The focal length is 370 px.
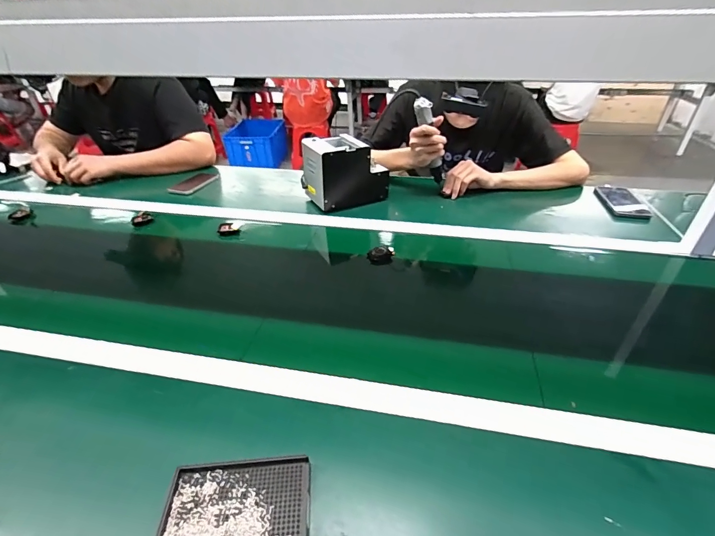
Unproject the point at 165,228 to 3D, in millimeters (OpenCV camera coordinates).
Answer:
(-674, -138, 1288)

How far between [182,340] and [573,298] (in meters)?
1.03

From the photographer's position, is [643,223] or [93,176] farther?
[93,176]

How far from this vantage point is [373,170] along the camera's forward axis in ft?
2.92

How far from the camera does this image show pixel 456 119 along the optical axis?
3.477 feet

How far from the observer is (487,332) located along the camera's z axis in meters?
1.27

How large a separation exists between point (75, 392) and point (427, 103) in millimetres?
824

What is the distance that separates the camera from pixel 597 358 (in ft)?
3.22

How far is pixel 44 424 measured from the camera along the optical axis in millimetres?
448

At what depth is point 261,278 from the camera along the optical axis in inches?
59.29

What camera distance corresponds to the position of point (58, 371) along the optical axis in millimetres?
490

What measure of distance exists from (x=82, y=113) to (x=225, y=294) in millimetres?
759

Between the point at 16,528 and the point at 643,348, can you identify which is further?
the point at 643,348

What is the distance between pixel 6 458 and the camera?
16.36 inches

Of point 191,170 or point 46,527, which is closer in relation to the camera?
point 46,527

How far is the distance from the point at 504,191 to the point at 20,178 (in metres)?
1.41

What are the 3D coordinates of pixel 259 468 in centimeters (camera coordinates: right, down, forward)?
(-10.3, 21.0, 38.5)

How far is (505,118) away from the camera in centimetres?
105.7

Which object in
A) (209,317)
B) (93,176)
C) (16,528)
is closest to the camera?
(16,528)

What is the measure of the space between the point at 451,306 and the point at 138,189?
3.570 feet

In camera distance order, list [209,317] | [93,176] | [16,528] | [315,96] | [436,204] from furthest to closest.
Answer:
[315,96] → [93,176] → [436,204] → [209,317] → [16,528]

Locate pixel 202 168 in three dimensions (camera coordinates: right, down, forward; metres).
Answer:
(-0.477, -0.307, 1.127)

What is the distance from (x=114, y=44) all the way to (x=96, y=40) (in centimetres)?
4.8
